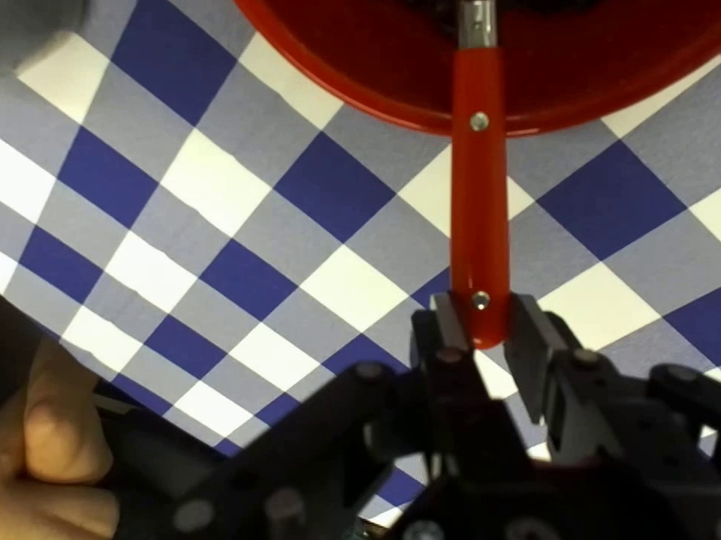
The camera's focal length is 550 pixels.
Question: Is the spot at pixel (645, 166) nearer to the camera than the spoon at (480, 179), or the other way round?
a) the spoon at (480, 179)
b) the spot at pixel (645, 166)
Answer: a

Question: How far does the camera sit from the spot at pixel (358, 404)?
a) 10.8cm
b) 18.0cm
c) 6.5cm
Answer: a

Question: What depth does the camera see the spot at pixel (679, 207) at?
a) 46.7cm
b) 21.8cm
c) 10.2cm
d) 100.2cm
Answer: b

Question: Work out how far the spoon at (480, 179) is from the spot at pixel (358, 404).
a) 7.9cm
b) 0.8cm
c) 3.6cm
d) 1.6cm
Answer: a

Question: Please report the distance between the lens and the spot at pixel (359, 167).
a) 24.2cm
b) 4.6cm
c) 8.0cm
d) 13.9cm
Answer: a

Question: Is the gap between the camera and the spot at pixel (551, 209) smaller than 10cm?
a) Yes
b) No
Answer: b

